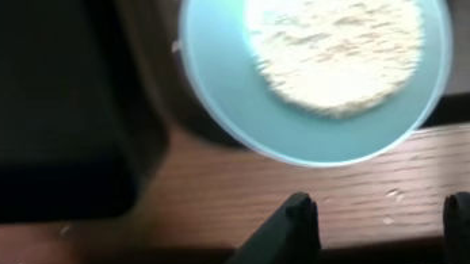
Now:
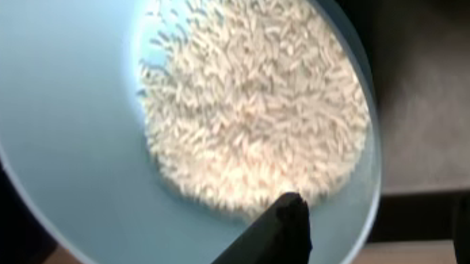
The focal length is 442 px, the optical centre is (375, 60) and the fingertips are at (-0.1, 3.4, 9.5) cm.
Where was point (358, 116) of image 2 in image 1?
[417, 39]
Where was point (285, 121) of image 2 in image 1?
[370, 42]
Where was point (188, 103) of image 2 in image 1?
[295, 36]
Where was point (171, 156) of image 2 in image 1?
[281, 74]
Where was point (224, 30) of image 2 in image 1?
out of view
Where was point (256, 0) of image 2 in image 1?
out of view
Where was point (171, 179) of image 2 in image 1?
[278, 90]
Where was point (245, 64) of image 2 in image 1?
[341, 7]
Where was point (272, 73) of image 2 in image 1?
[361, 12]
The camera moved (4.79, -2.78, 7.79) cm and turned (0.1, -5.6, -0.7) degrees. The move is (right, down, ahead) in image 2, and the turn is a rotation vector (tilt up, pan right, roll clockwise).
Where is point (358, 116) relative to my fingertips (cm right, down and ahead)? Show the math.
Same point in image 1: (417, 39)
Lens distortion: small
Without the rotation = (417, 39) rotated by (-0.1, 5.6, 0.7) degrees = (461, 40)
Shift in x = 461 - 358 = 103 px
Pixels from centre = 461 - 375 = 86 px
Depth = (focal length * move right - pixels from centre * move ahead) / shift = (442 * 4.79 - 86 * 7.79) / 103 = (2117.18 - 669.94) / 103 = 1447.24 / 103 = 14.1 cm
Right of the camera = (x - centre x) * depth / focal length = (358 - 375) * 14.1 / 442 = -0.5 cm
Down from the camera = (y - centre y) * depth / focal length = (116 - 60) * 14.1 / 442 = 1.8 cm
From the fingertips = (right, down, depth) - fingertips = (-0.5, 1.8, 14.1) - (-0.1, 3.4, 9.5) = (-0.4, -1.6, 4.6) cm
Between the fingers? no
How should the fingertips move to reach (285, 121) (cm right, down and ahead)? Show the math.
Same point in image 1: (370, 42)
Lens distortion: small
Without the rotation = (370, 42) rotated by (-0.1, 5.6, 0.7) degrees = (414, 43)
Shift in x = 414 - 285 = 129 px
Pixels from centre = 414 - 375 = 39 px
Depth = (focal length * move right - pixels from centre * move ahead) / shift = (442 * 4.79 - 39 * 7.79) / 129 = (2117.18 - 303.81) / 129 = 1813.37 / 129 = 14.1 cm
Right of the camera = (x - centre x) * depth / focal length = (285 - 375) * 14.1 / 442 = -2.9 cm
Down from the camera = (y - centre y) * depth / focal length = (121 - 60) * 14.1 / 442 = 1.9 cm
From the fingertips = (right, down, depth) - fingertips = (-2.9, 1.9, 14.1) - (-0.1, 3.4, 9.5) = (-2.8, -1.5, 4.6) cm
Between the fingers? no
